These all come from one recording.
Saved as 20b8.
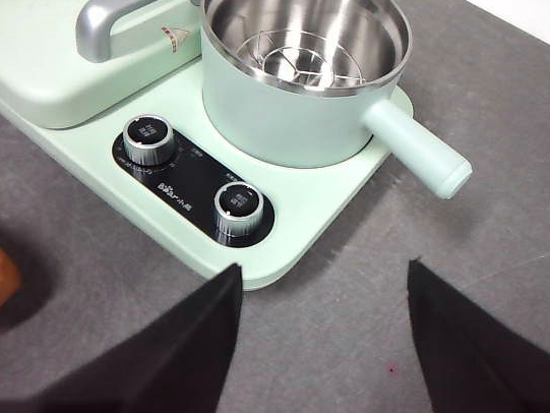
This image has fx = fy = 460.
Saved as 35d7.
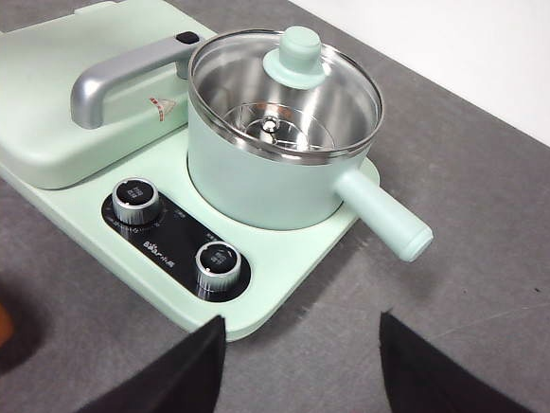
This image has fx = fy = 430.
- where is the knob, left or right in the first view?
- Left
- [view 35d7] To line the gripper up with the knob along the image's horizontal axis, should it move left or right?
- Left
